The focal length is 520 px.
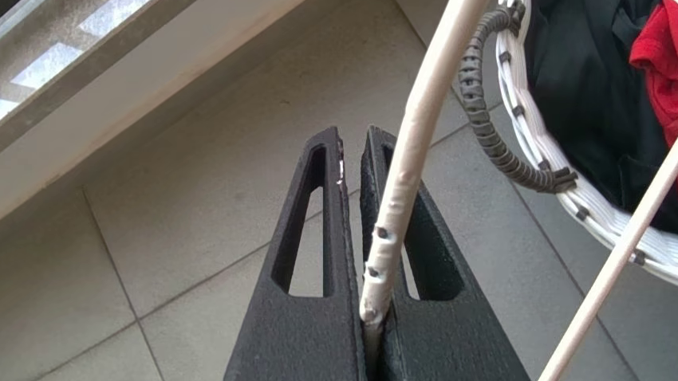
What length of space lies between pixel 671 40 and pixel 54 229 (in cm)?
91.0

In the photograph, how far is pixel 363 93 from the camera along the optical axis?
2.420 feet

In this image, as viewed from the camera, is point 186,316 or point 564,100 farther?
point 186,316

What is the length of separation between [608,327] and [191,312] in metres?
0.58

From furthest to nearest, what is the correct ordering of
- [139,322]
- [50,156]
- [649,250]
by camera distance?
[139,322] → [50,156] → [649,250]

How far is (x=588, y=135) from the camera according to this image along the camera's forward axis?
41.1 cm

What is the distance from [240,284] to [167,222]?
0.16m

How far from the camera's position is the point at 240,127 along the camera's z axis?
0.79 metres

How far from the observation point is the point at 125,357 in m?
0.85

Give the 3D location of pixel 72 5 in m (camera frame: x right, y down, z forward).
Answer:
(-0.294, -0.204, 0.544)

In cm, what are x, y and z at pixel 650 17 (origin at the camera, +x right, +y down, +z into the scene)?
(20.7, -11.6, 35.3)

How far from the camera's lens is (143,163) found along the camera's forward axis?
0.83 metres

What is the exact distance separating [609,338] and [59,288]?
0.84 metres

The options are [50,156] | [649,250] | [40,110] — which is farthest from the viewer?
[50,156]

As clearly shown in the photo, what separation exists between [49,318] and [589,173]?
34.76 inches

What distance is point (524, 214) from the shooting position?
67.7 cm

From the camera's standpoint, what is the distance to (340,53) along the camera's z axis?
745 mm

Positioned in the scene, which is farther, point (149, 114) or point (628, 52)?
point (149, 114)

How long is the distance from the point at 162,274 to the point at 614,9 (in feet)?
2.35

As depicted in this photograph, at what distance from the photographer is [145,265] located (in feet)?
2.75

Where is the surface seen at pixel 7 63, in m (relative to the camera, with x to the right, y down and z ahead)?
(-0.384, -0.147, 0.568)

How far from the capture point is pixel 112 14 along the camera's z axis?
53.3 centimetres
